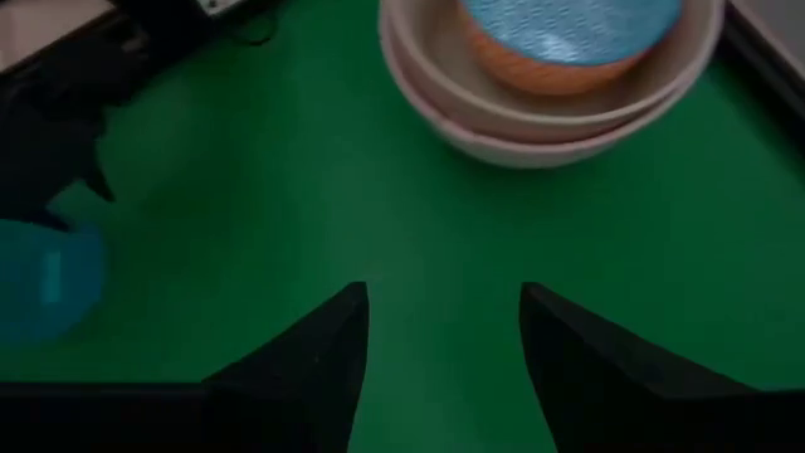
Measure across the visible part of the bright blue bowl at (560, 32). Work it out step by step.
Actual size ≈ 9.2 cm
Opposite edges: (487, 33), (666, 33)
Size in the image = 666 − 487 = 179 px
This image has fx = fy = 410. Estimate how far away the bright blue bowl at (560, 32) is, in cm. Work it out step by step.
Depth = focal length × actual size ÷ size in the image = 410 × 9.2 ÷ 179 = 21.1 cm
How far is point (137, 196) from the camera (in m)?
0.358
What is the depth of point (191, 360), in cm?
31.5
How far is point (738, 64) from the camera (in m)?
0.293
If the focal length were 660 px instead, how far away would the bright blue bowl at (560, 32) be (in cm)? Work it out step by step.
Depth = focal length × actual size ÷ size in the image = 660 × 9.2 ÷ 179 = 33.9 cm
